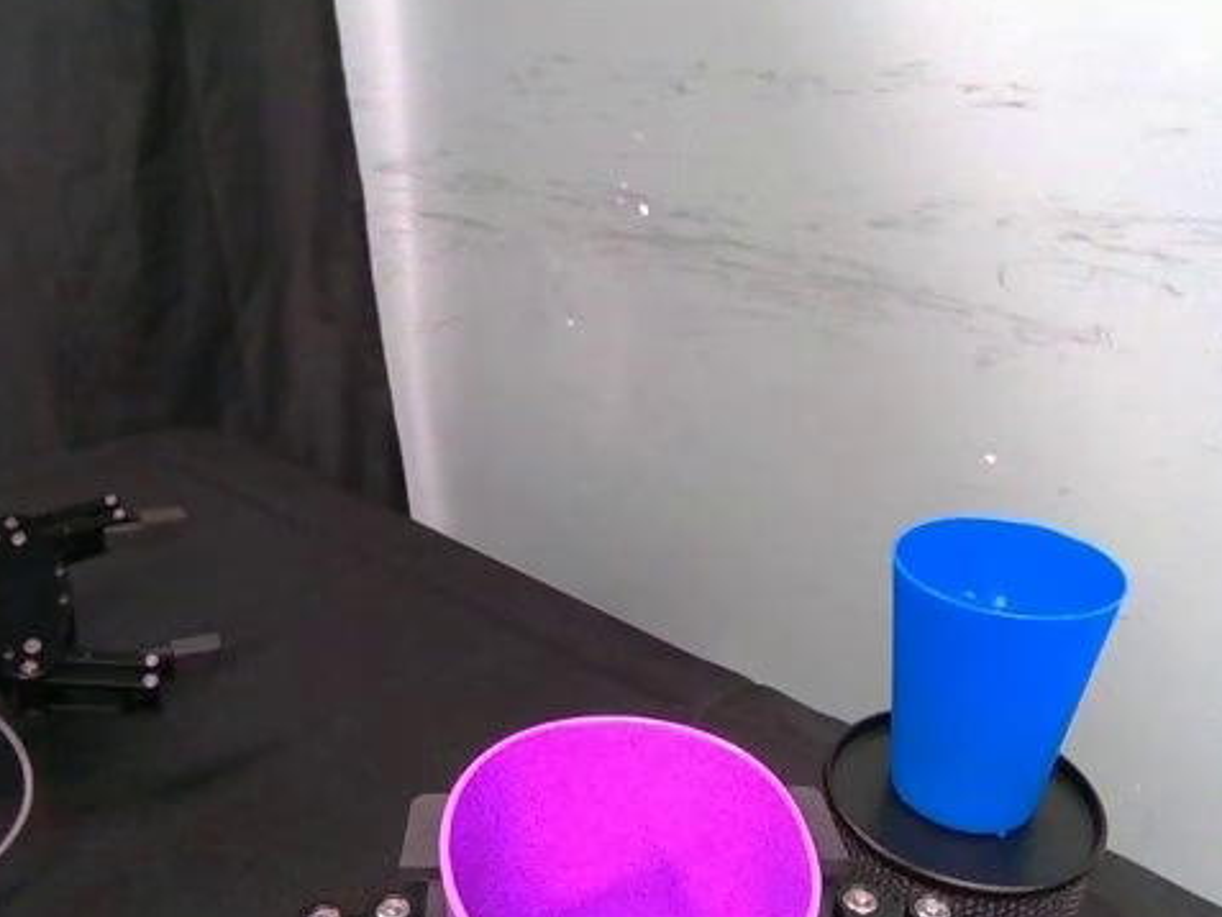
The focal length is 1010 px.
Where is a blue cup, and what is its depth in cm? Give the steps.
Pixel: (1020, 587)
Edge pixels: (913, 808), (1029, 523)
Size in the image = √((1029 − 913)² + (808 − 523)²) = 308 px
True size ≈ 9.5 cm
Depth = focal length × true size / size in the image = 1010 × 9.5 / 308 = 31.2 cm
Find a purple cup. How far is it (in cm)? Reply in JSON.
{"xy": [628, 861], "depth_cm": 16.9}
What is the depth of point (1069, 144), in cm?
61.5
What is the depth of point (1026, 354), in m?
0.671
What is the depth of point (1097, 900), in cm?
39.4
